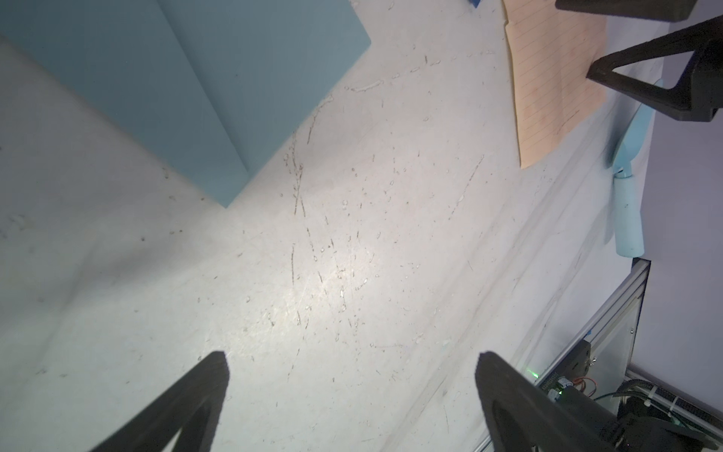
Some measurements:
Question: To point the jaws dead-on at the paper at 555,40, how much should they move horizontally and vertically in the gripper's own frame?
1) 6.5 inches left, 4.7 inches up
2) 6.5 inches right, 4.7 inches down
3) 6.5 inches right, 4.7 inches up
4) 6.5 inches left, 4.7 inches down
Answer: 3) 6.5 inches right, 4.7 inches up

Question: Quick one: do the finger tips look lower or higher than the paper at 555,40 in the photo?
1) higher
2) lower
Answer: 2) lower

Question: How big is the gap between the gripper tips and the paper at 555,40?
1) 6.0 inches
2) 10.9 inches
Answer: 2) 10.9 inches

